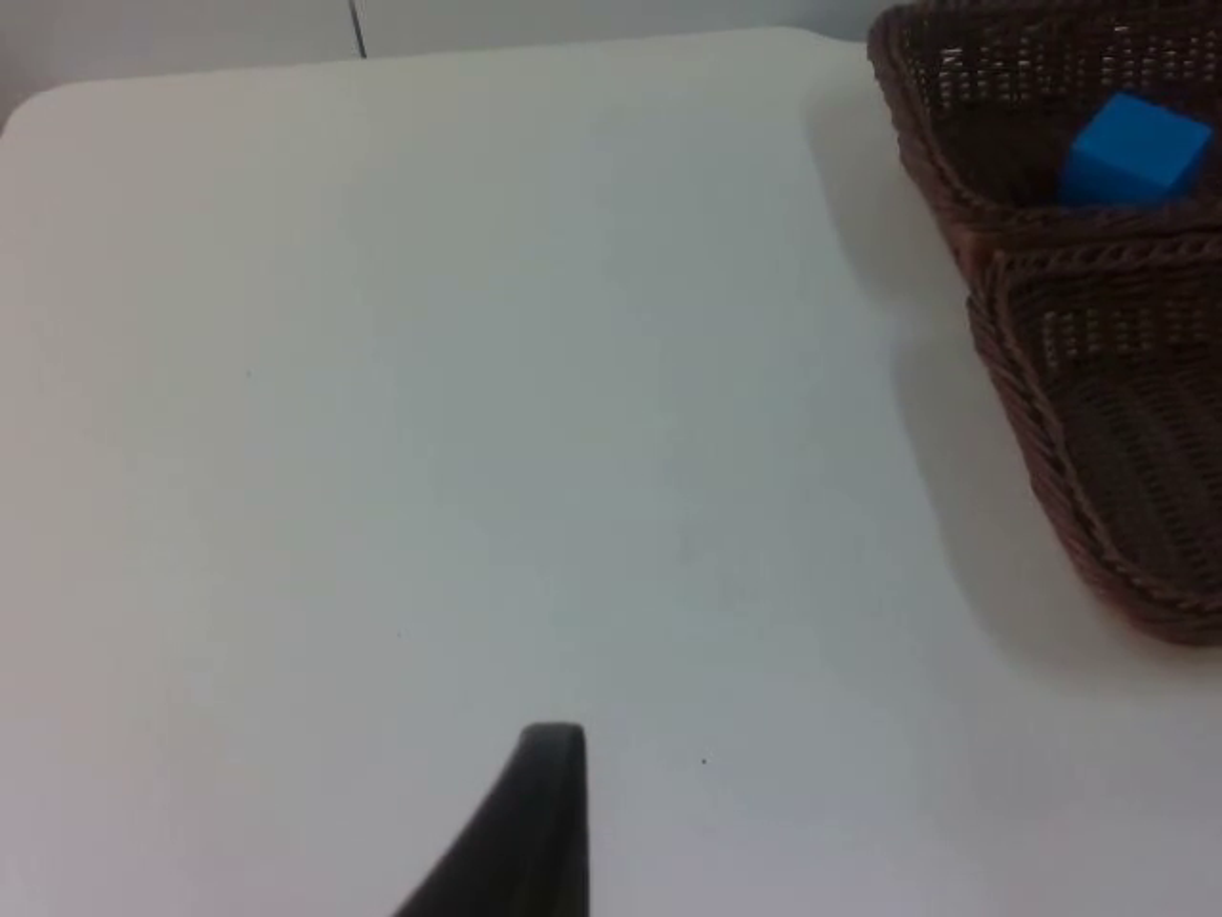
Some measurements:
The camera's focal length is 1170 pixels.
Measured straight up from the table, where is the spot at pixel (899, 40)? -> 6.8 cm
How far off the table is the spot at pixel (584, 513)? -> 0.0 cm
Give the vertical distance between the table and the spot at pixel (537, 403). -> 0.0 cm
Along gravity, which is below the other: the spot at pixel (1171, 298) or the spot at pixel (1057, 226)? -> the spot at pixel (1171, 298)
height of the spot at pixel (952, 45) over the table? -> 5.4 cm
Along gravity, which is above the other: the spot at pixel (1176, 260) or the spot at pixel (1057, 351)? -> the spot at pixel (1176, 260)
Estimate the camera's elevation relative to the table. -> 39.3 cm
